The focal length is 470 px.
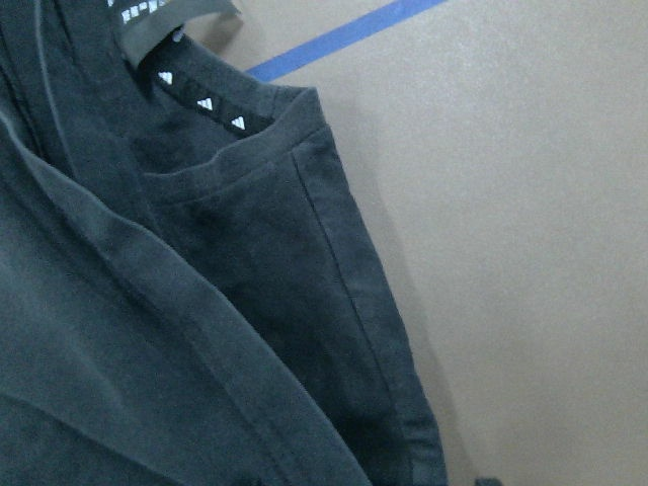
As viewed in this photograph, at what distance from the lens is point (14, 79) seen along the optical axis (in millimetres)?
215

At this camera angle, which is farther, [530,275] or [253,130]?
[253,130]

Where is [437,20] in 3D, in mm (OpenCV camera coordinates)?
(45, -89, 188)

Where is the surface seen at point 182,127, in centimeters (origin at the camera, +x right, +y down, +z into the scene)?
(-6.0, -4.9, 19.9)

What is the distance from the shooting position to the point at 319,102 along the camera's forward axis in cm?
18.1

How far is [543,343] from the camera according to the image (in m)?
0.157

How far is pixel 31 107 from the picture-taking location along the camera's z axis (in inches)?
8.22

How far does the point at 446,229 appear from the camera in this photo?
172mm

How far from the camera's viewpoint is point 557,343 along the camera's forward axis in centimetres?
15.6

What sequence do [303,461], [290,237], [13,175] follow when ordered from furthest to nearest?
[13,175]
[290,237]
[303,461]

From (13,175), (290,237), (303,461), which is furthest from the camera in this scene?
(13,175)

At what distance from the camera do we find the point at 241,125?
192 millimetres

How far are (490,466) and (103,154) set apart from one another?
0.619 feet

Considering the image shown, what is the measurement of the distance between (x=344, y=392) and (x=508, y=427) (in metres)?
0.055

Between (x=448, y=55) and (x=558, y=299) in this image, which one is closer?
(x=558, y=299)

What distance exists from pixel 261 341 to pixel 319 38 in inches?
5.01

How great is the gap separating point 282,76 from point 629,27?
13.2 centimetres

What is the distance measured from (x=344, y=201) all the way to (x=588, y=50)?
106 mm

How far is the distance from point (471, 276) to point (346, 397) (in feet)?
0.199

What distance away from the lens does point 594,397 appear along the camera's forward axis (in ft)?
0.494

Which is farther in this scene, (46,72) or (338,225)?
(46,72)

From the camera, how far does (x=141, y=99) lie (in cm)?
20.4

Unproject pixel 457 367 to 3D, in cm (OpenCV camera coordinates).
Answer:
(4.6, 4.3, 16.2)
